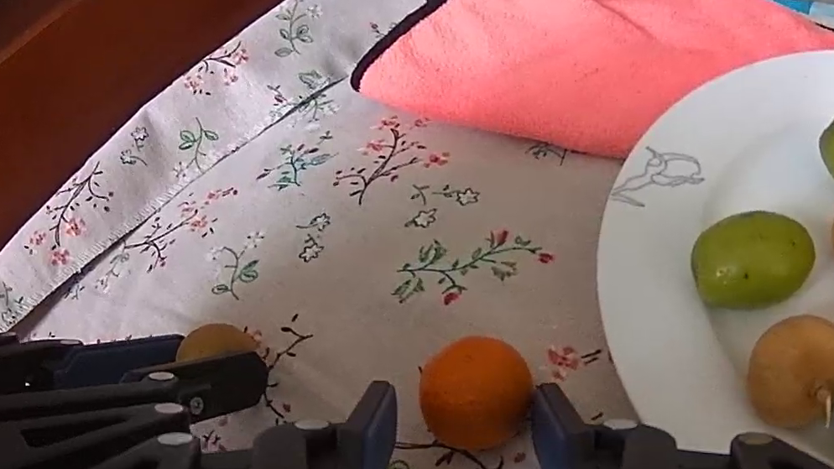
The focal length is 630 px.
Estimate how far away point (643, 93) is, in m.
0.231
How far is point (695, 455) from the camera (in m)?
0.090
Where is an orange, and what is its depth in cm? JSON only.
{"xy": [474, 392], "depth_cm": 14.0}
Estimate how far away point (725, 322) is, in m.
0.167
